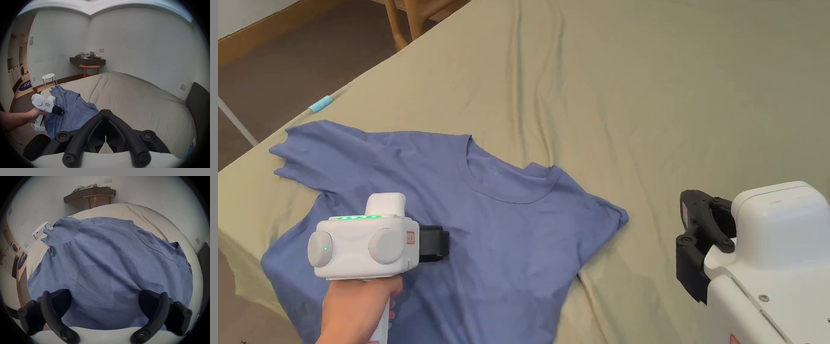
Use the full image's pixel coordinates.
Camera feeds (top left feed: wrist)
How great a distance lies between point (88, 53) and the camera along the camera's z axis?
5.048 ft

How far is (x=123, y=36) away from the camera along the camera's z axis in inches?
43.94

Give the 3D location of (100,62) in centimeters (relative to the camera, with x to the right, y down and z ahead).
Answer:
(-10.2, -54.1, 150.6)

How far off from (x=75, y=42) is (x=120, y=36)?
140.1cm

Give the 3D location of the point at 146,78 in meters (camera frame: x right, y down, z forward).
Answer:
(0.861, -0.109, 1.113)

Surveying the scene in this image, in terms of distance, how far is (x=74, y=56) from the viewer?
1765mm

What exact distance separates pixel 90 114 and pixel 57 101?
290mm

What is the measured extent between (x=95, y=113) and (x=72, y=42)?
208.9cm

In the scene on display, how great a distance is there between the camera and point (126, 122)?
339mm

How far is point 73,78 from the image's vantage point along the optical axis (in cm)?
206.6

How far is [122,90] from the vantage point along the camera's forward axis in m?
0.710

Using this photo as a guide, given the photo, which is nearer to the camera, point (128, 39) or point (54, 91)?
point (54, 91)

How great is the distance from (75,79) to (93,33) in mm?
1707

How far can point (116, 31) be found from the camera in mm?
1148

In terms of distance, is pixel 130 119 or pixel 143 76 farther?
pixel 143 76

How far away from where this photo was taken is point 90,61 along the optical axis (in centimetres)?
125.1

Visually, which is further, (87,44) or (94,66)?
(87,44)
